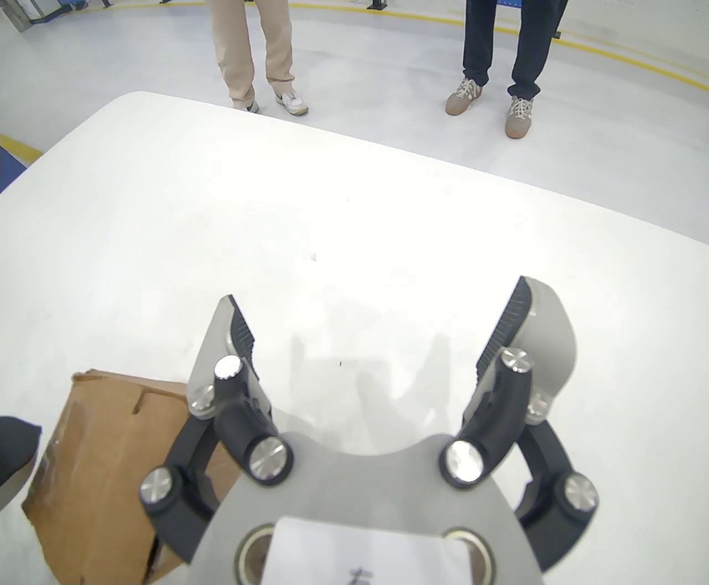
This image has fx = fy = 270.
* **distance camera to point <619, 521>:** 15 cm
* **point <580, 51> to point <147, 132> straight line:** 266 cm
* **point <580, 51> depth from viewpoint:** 173 cm
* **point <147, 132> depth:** 38 cm
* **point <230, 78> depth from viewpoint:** 122 cm
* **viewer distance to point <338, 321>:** 23 cm
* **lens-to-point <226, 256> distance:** 27 cm
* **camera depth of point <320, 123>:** 139 cm
